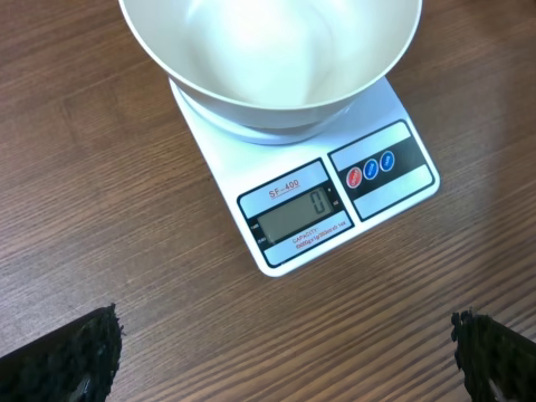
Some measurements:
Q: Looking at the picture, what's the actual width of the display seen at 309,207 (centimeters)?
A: approximately 1.9cm
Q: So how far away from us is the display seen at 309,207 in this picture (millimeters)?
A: approximately 256mm
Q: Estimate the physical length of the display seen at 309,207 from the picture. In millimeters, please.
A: approximately 50mm
